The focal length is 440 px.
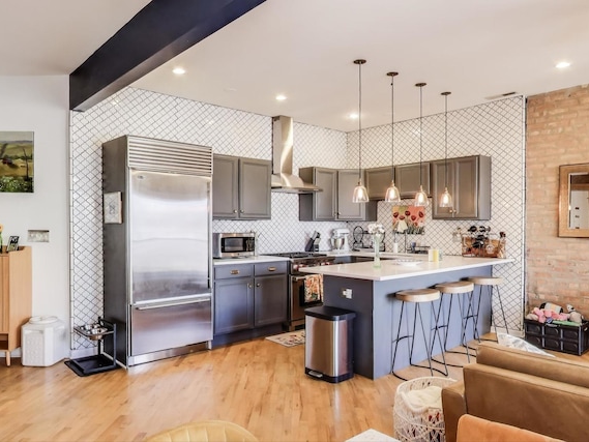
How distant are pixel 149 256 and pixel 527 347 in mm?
3435

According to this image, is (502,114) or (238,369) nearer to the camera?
(238,369)

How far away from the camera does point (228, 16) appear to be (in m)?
2.55

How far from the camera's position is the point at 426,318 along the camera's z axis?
15.2ft

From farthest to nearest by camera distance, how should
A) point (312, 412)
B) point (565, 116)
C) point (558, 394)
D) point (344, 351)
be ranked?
point (565, 116) → point (344, 351) → point (312, 412) → point (558, 394)

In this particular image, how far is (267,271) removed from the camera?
5.52 m

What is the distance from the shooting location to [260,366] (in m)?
4.36

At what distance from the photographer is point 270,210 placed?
6.08m

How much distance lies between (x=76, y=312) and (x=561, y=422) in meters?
4.47

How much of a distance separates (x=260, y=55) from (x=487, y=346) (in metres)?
3.12

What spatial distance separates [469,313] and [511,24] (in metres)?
3.31

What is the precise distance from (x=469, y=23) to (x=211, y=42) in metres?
2.11

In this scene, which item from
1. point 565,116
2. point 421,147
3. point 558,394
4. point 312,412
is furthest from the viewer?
point 421,147

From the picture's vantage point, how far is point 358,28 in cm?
348

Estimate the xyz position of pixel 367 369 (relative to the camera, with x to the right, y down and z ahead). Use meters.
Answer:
(0.68, 1.37, 4.04)

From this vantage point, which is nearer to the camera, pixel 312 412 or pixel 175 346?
pixel 312 412

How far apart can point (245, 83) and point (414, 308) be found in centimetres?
303

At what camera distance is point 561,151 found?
5.16 meters

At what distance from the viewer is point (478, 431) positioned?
177 cm

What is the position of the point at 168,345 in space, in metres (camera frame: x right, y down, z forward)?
(-1.32, 1.30, 4.60)

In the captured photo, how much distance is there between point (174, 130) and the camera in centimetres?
542

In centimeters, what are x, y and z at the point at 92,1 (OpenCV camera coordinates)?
(-142, -154, 308)

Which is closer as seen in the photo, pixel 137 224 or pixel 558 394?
pixel 558 394
